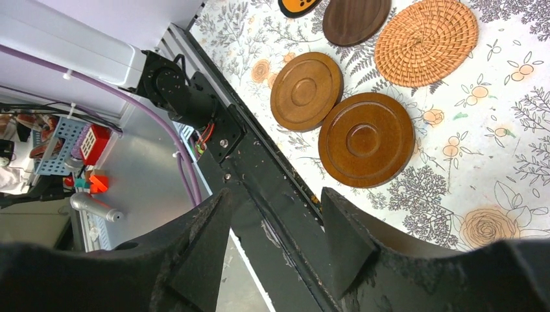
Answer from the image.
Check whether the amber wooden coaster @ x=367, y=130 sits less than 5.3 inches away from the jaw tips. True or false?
false
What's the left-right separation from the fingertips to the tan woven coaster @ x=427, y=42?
6.3 inches to the right, more or less.
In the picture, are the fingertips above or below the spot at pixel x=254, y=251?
The fingertips appear above the spot at pixel x=254, y=251 in the picture.
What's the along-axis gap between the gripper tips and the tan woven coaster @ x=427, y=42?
I'd say 8.0 inches.
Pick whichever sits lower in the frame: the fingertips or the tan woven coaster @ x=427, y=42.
In the frame, the fingertips appear lower than the tan woven coaster @ x=427, y=42.
